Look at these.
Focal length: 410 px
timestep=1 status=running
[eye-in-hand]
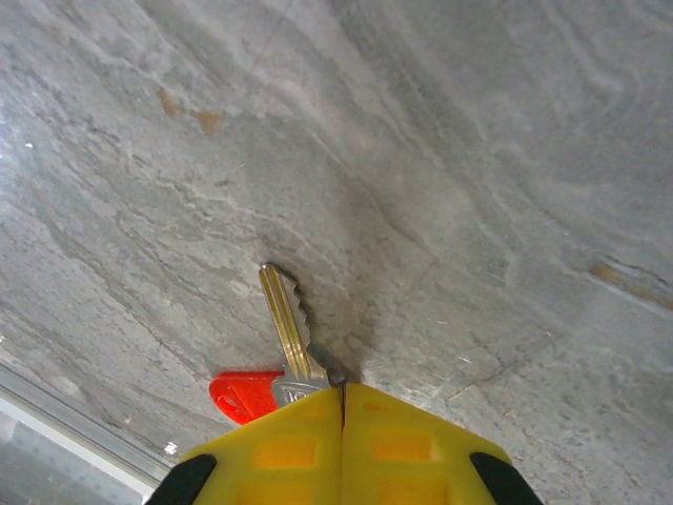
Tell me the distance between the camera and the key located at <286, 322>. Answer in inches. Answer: Around 3.5 in
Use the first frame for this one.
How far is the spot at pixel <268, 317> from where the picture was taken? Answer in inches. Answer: Around 3.8 in
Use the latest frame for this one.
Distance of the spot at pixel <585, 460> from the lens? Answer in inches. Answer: Around 3.5 in
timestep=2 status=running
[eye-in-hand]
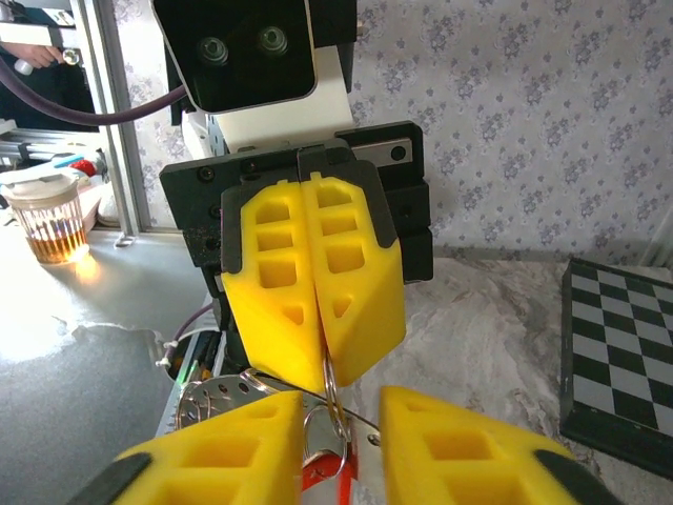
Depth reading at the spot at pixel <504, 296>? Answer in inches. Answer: Around 25.9 in
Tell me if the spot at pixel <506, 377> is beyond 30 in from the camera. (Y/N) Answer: N
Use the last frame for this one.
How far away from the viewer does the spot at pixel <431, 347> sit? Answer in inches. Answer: Around 21.5 in
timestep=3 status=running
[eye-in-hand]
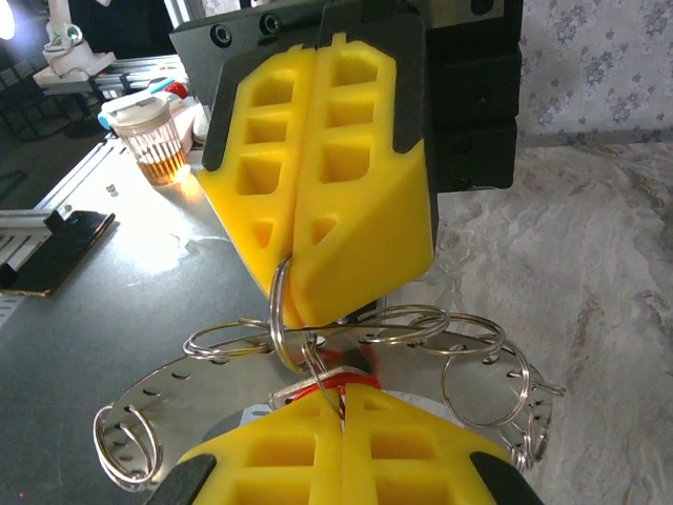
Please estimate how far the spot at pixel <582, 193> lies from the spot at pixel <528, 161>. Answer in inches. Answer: Around 3.9 in
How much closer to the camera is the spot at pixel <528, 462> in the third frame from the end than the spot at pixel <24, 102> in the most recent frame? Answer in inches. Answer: 115.5 in
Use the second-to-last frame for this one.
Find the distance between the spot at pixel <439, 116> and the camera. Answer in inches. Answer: Around 26.5 in
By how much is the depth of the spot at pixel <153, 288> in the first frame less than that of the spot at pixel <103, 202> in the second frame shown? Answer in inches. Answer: 25.7 in
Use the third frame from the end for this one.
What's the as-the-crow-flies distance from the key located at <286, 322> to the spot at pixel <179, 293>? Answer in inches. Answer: Around 1.2 in
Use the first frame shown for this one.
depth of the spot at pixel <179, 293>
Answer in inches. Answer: Around 4.0 in
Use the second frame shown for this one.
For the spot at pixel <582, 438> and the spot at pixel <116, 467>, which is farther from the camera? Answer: The spot at pixel <582, 438>
